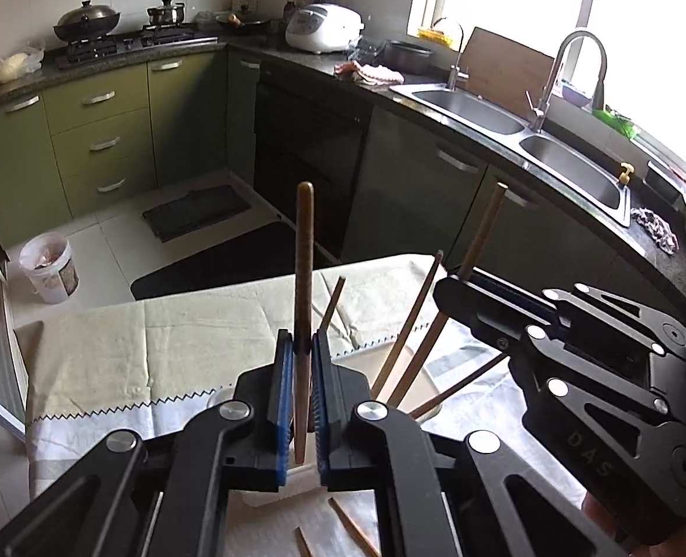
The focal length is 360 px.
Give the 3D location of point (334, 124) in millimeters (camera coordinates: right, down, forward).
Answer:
(-21, -522, 1144)

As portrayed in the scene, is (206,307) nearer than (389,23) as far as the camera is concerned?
Yes

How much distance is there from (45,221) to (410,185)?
5.207 ft

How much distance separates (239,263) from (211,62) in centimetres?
95.4

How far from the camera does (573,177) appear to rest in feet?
3.223

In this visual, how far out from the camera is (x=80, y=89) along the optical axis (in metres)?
1.004

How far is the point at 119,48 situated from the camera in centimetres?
112.2

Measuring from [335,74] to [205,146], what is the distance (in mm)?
940

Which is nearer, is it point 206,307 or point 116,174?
point 206,307

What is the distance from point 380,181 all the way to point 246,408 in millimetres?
1108

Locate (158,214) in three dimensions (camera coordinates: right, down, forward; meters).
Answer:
(-0.907, -0.312, 1.595)

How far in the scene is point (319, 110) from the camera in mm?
1161

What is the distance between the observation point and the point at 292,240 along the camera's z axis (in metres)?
1.628

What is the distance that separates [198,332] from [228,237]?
1259 mm

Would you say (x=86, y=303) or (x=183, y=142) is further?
(x=183, y=142)

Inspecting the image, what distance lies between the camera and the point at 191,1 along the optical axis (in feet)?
4.814

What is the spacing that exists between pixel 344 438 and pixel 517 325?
74 millimetres

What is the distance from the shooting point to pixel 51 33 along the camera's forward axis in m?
1.014

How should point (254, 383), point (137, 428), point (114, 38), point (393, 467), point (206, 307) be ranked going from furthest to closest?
point (114, 38)
point (206, 307)
point (137, 428)
point (254, 383)
point (393, 467)

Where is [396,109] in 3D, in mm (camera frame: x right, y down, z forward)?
(165, -482, 948)

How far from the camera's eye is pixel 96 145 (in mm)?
1219

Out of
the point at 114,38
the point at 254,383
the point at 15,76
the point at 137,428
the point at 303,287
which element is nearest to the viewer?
the point at 254,383

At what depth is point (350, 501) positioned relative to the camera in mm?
303
